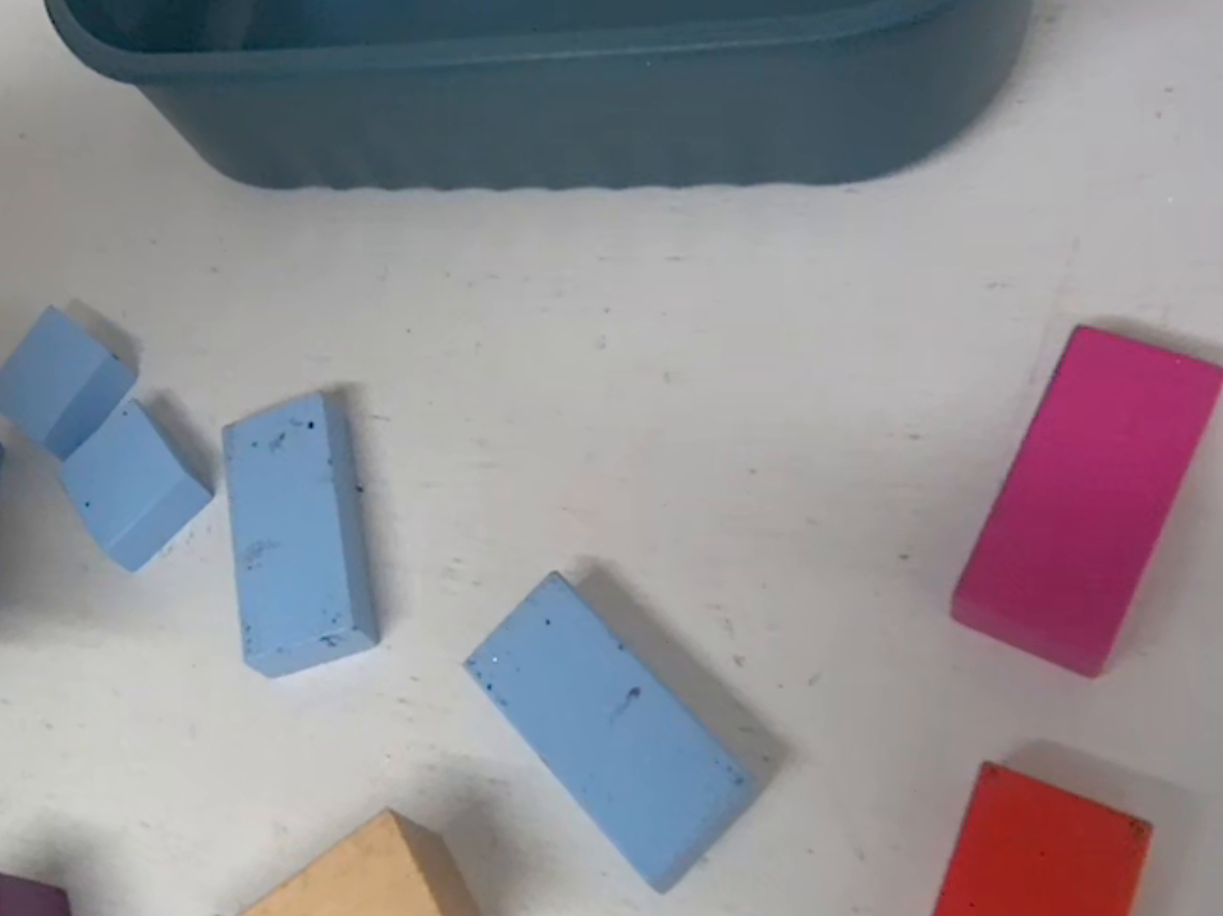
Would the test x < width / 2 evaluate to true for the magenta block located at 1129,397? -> no
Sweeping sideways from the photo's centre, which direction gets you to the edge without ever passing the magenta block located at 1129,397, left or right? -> left
